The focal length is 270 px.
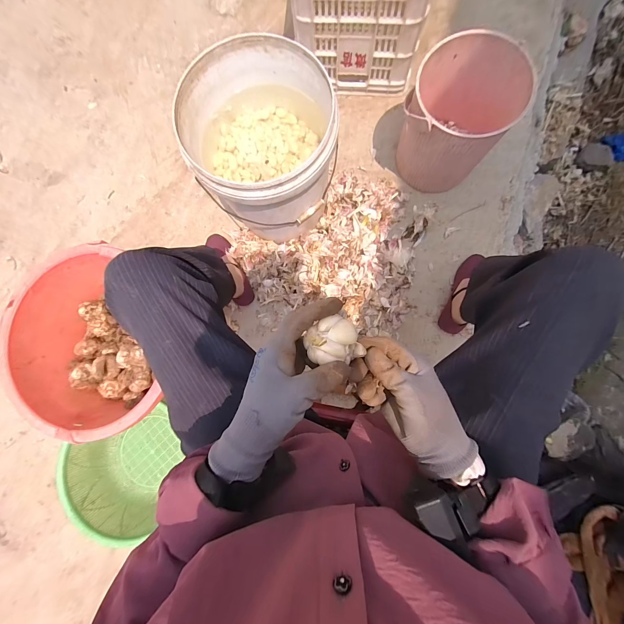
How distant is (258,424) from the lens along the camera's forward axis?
23.4cm

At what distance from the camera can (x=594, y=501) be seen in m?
0.862

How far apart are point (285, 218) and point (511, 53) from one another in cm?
61.4

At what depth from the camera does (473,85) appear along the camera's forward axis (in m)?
0.698

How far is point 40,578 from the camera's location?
78.6cm

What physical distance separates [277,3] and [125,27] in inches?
21.32

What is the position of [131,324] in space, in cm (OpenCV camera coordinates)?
(-22.6, 1.5, 34.3)

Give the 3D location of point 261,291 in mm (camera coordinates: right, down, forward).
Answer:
(-148, -61, 805)

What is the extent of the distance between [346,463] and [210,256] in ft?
1.645

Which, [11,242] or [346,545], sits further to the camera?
[11,242]

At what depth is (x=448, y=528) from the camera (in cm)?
22.9

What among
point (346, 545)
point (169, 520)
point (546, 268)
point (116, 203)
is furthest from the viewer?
point (116, 203)

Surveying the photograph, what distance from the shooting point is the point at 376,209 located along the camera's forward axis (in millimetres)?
807

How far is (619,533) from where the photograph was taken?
781 millimetres

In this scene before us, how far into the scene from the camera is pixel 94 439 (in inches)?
19.93

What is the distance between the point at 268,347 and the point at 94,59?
137.4 cm

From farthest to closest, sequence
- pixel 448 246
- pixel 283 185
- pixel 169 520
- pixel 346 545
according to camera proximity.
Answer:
pixel 448 246
pixel 283 185
pixel 169 520
pixel 346 545

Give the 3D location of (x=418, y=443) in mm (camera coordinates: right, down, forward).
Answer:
(103, 128, 266)

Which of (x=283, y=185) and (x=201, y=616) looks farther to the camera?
(x=283, y=185)

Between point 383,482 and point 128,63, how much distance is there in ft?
4.666

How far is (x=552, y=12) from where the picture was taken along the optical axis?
849mm

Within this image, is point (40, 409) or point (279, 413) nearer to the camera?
point (279, 413)

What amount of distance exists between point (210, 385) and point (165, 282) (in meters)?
0.144
